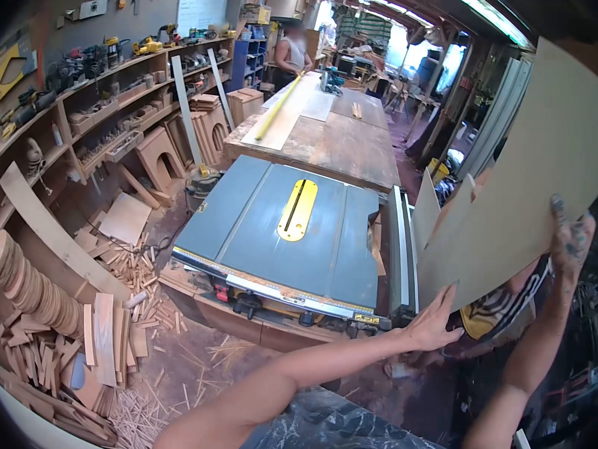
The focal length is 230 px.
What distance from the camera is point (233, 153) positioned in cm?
112.7

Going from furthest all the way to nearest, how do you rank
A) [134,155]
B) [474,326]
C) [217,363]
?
[134,155]
[217,363]
[474,326]

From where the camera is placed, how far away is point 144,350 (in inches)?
42.38

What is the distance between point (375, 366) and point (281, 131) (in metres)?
1.599

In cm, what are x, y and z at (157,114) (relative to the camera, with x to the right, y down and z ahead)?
(-119.4, -90.6, 149.9)

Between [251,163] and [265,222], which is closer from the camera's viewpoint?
[265,222]

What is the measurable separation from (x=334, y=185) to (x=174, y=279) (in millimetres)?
833

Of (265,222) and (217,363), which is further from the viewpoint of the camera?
(217,363)

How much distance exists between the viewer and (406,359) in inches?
49.89

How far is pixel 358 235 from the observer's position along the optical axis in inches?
32.86

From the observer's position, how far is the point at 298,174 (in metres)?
1.004

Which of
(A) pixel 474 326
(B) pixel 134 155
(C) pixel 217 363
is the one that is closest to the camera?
(A) pixel 474 326

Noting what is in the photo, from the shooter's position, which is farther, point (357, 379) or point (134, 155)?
point (134, 155)

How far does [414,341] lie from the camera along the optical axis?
1.090 feet

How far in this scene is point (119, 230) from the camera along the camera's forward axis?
1.437m

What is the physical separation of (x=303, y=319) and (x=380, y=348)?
0.339 meters

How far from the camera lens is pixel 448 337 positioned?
31.9 centimetres

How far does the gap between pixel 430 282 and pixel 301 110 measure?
4.743ft

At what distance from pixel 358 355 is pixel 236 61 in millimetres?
3360

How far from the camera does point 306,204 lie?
2.917 feet

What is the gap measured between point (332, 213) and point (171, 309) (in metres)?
1.249

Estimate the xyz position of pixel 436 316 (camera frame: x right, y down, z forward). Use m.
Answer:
(0.250, 0.170, 0.342)

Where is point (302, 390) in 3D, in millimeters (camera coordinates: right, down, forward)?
(5, 379, 426)
